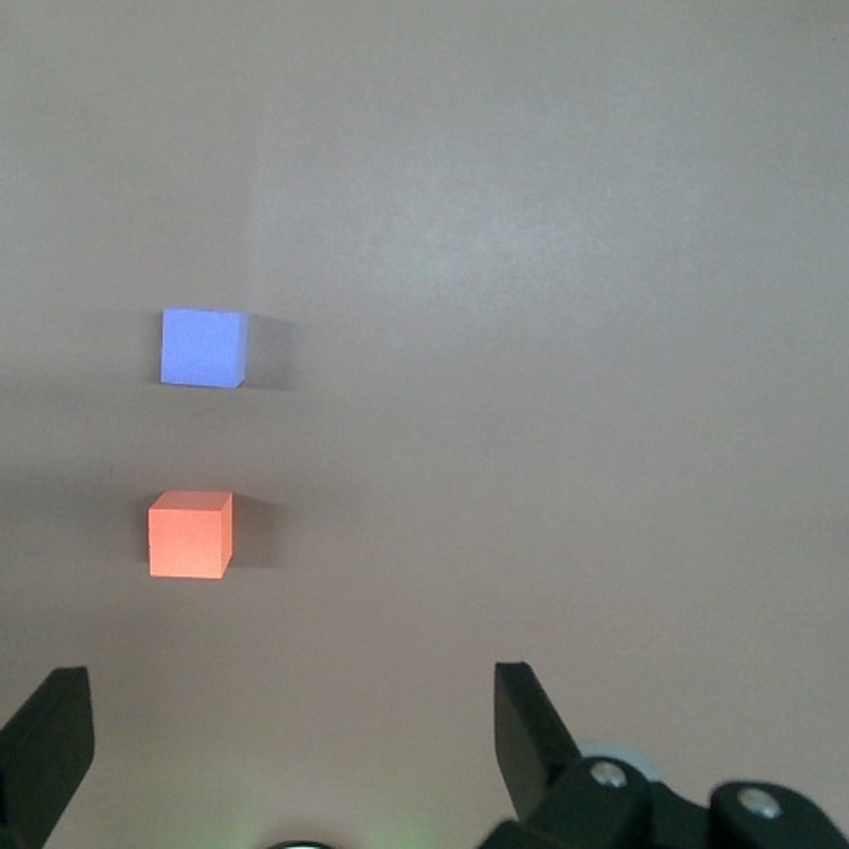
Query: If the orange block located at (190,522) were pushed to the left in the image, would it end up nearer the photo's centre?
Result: No.
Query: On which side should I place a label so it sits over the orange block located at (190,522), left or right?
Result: Left.
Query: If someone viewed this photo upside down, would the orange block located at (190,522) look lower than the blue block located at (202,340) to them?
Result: No.
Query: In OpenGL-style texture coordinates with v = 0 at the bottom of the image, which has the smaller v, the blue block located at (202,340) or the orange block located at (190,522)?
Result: The orange block.
